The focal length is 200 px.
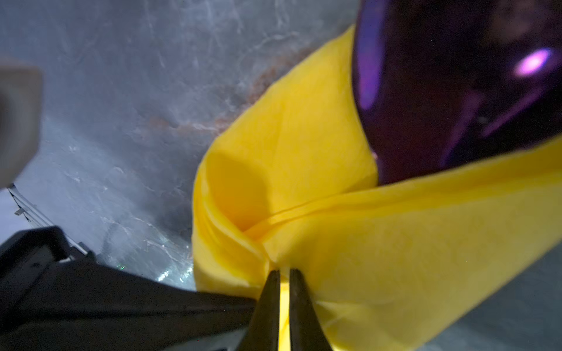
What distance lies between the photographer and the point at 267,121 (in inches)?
2.62

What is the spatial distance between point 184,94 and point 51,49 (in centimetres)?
11.1

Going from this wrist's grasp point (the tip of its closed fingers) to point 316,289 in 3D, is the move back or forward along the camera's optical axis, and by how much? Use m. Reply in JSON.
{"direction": "back", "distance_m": 0.019}

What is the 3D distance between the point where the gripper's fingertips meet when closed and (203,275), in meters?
0.04

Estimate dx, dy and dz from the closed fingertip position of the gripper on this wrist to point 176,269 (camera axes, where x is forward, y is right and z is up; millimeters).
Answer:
(67, -87, -27)

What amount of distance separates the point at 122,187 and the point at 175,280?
3.40 inches

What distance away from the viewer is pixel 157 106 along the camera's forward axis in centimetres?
9.5

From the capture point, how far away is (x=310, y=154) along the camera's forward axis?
0.06m

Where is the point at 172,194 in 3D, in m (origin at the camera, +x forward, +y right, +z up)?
(0.120, -0.068, -0.015)

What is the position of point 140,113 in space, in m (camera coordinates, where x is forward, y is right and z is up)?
(0.103, -0.075, 0.027)

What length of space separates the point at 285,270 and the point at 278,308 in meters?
0.01

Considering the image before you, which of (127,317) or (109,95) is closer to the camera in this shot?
(127,317)

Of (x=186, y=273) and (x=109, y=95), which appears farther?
(x=186, y=273)

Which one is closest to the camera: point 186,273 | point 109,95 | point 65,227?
point 109,95

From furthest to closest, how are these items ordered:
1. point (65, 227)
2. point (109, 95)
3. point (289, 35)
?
point (65, 227), point (109, 95), point (289, 35)

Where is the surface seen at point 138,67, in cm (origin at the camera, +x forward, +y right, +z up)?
(9.1, -6.8, 4.4)

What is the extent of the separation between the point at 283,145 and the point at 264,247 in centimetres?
4.1

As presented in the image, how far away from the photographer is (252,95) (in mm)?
70

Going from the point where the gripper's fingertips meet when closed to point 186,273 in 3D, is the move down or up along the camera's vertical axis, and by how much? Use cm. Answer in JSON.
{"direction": "down", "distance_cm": 2.7}

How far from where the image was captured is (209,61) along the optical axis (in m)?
0.07

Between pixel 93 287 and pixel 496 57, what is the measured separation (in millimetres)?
131

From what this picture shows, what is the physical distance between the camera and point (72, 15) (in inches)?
3.86

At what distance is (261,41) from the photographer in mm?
61

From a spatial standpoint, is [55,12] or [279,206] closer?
[279,206]

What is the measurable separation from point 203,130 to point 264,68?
0.04 metres

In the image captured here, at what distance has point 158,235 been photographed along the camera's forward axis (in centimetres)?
15.1

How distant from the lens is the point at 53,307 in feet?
0.20
